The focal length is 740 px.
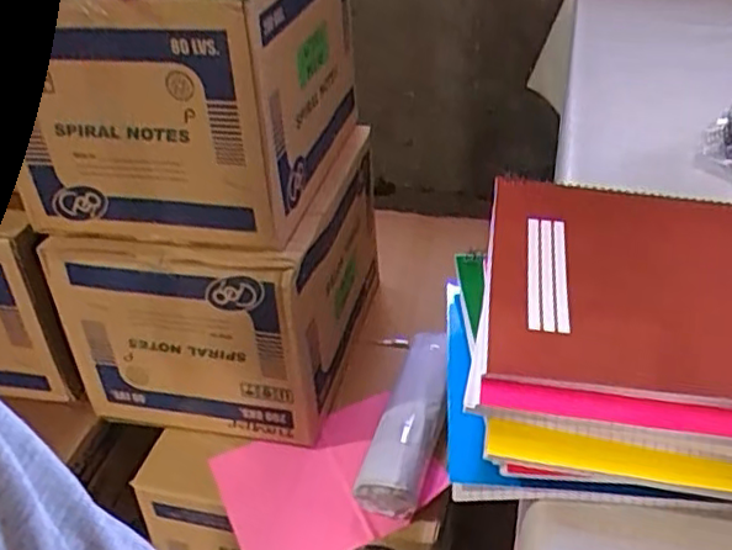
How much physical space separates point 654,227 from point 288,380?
0.495m

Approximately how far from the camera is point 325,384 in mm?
1035

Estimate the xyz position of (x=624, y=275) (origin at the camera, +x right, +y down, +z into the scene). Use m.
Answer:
(0.230, 0.001, 0.661)

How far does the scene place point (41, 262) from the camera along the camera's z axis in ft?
3.004

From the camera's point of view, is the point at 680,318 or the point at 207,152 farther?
the point at 207,152

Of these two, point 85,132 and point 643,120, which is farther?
point 643,120

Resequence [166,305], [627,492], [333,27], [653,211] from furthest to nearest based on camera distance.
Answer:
[333,27] > [166,305] > [653,211] > [627,492]

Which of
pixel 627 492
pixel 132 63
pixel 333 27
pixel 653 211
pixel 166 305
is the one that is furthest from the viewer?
pixel 333 27

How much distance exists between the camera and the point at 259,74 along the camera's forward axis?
76.8cm

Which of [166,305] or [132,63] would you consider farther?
[166,305]

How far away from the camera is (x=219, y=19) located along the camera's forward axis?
2.369 ft

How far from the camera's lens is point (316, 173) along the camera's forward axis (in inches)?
36.55

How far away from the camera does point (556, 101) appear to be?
55.05 inches

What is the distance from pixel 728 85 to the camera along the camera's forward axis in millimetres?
838

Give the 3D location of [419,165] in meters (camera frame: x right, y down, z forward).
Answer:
(0.123, -0.250, 1.702)

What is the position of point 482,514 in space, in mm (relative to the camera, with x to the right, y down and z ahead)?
(178, 366, 1133)

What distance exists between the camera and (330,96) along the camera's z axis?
0.961m

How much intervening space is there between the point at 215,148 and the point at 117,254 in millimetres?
196

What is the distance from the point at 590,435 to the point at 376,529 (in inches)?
21.28

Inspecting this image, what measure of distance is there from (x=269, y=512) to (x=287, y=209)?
0.393 meters

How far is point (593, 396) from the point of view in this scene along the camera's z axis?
443mm

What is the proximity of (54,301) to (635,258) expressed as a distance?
697 mm

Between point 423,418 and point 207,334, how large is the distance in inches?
11.49
